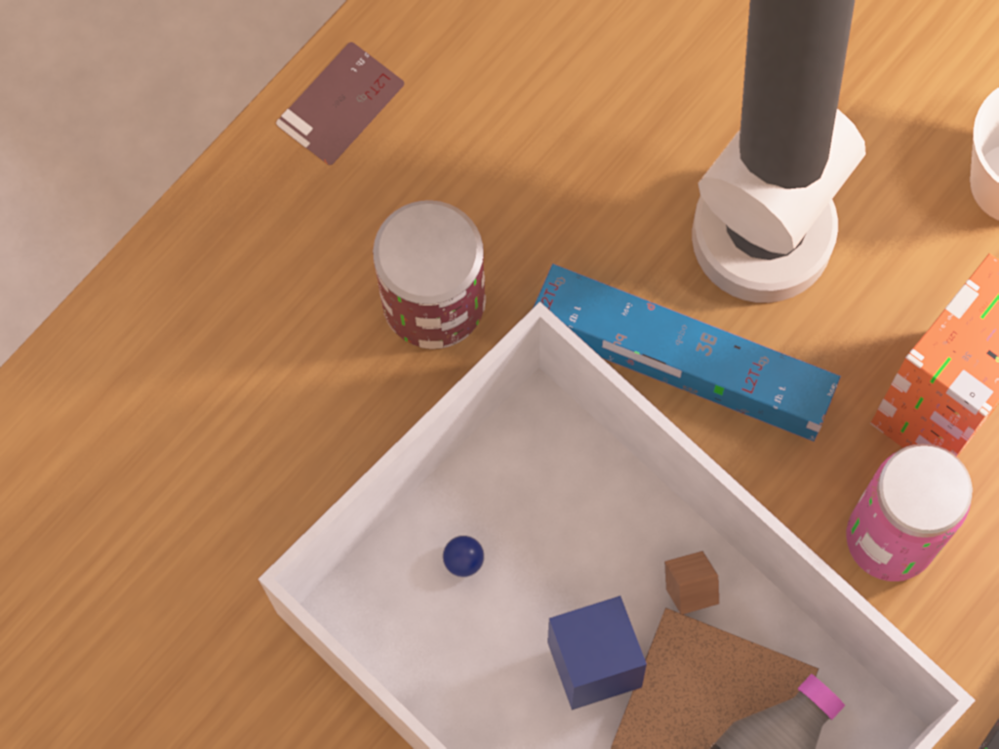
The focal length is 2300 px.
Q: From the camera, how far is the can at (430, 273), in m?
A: 1.55 m.
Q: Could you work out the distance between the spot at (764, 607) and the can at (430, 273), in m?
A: 0.33 m.
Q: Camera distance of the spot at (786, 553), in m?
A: 1.50 m.
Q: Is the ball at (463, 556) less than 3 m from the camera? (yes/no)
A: Yes.
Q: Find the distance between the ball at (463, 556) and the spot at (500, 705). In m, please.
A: 0.10 m.
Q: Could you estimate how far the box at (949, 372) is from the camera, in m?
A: 1.47 m.
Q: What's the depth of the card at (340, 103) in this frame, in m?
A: 1.70 m.
